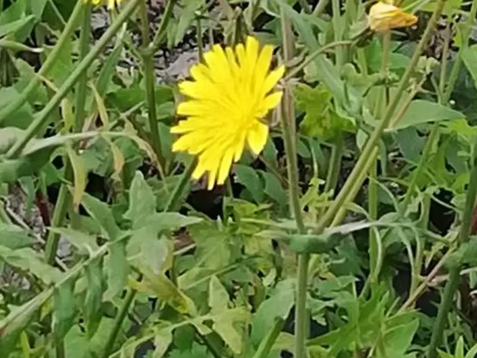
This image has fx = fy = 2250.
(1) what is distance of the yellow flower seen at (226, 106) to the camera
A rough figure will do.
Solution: 631 mm.
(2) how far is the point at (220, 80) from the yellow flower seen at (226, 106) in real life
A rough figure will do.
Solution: 8 mm.
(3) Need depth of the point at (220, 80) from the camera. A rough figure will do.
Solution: 632 mm.
